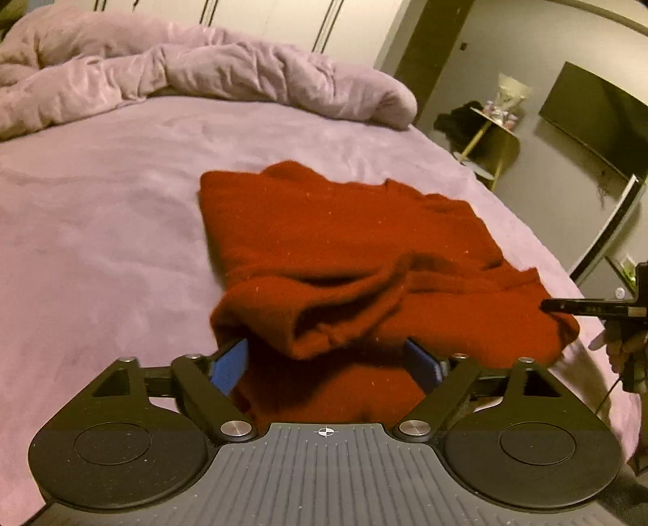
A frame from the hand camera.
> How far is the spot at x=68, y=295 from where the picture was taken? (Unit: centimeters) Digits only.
18.9
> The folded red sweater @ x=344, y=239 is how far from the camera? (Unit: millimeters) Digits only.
303
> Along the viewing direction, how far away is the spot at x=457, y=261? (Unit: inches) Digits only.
14.1
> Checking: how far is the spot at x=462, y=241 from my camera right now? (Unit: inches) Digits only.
16.7
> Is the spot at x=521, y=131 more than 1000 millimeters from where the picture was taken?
yes
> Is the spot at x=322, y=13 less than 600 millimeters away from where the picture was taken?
no
